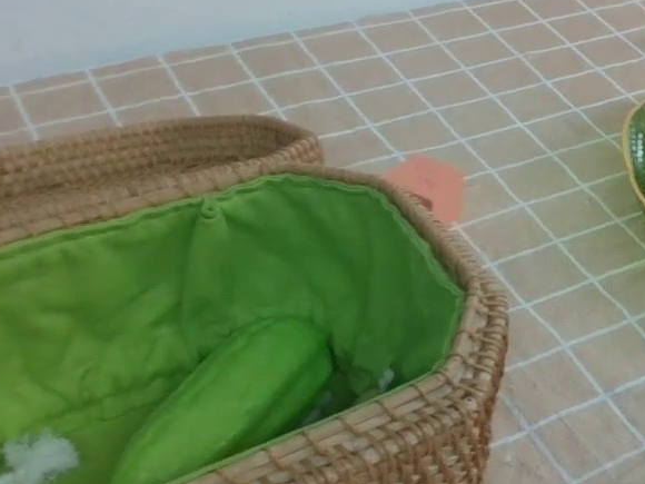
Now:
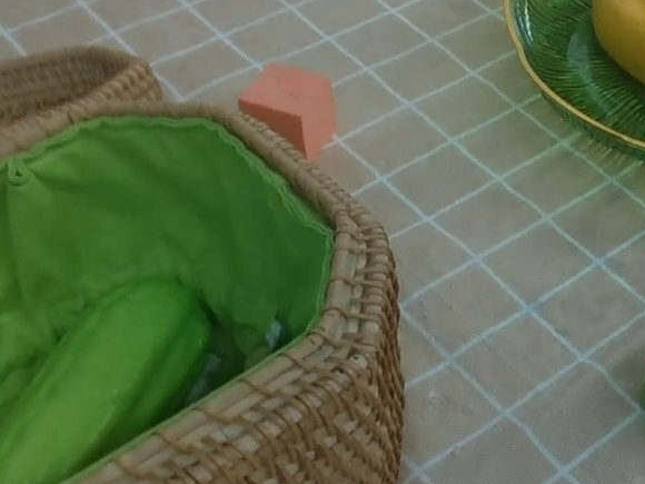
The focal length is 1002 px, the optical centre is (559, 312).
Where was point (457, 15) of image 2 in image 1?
[576, 135]
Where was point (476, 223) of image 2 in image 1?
[567, 315]
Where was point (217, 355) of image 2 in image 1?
[331, 392]
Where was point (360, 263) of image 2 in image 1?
[482, 323]
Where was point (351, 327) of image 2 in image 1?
[468, 374]
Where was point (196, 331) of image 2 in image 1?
[321, 366]
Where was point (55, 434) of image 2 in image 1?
[195, 432]
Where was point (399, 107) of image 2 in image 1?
[515, 206]
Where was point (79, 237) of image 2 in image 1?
[241, 271]
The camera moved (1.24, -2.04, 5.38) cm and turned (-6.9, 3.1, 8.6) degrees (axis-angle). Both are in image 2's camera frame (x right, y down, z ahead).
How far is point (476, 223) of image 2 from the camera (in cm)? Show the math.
Same point in image 1: (567, 315)
Lens distortion: small
Corrected for the turn = (567, 315) rotated by (6.9, -3.1, -8.6) degrees = (504, 197)
Shift in x = 504 − 476 = 28 px
Pixels from centre = 504 − 559 = -55 px
Depth = (focal length × move right − pixels from centre × move ahead) / shift = (1002 × 1.24 − (-55) × 5.38) / 28 = (1242.48 − (-295.9)) / 28 = 1538.38 / 28 = 54.9 cm
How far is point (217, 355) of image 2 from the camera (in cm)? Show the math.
Same point in image 1: (331, 392)
Lens distortion: small
Corrected for the turn = (331, 392) rotated by (6.9, -3.1, -8.6) degrees = (280, 309)
Shift in x = 280 − 217 = 63 px
Pixels from centre = 280 − 559 = -279 px
Depth = (focal length × move right − pixels from centre × move ahead) / shift = (1002 × 1.24 − (-279) × 5.38) / 63 = (1242.48 − (-1501.02)) / 63 = 2743.5 / 63 = 43.5 cm
